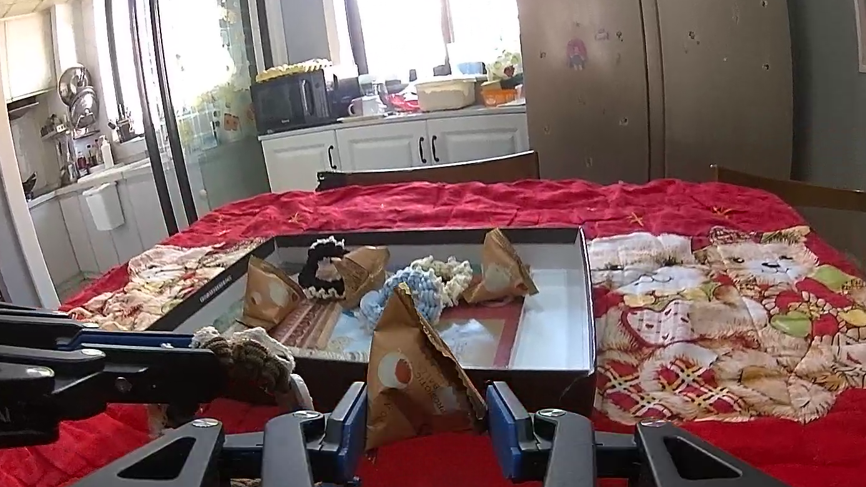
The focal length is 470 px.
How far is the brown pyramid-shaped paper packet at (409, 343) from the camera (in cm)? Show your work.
Real span ≈ 4.7 cm
Edges: (398, 285), (427, 434)
Apparent span = √((427 - 398)² + (434 - 285)²) = 152 px
Depth = focal length · real span / apparent span = 470 · 4.7 / 152 = 14.5 cm
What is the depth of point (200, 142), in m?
2.00
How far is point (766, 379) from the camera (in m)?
0.23
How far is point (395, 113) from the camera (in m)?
1.99
